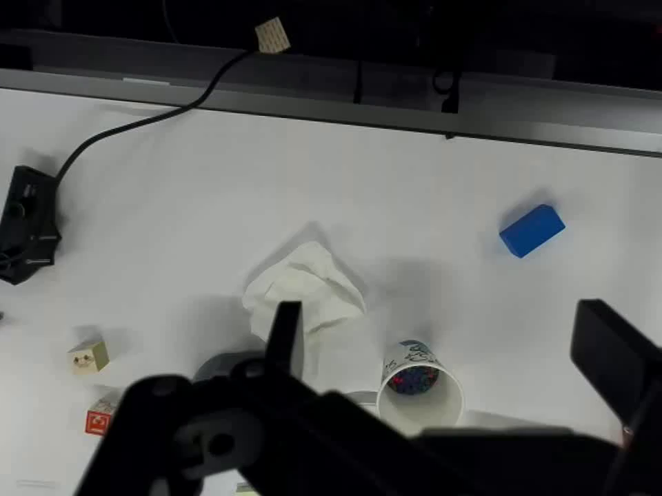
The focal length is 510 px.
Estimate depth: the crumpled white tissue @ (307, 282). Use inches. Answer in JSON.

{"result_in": 24.0}

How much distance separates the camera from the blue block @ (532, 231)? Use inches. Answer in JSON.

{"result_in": 22.2}

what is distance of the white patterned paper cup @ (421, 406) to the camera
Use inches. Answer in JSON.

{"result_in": 23.8}

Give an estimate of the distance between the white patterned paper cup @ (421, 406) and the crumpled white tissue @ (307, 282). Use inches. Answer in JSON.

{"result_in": 8.0}

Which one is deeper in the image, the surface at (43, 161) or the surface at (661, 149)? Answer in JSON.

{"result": "surface at (661, 149)"}

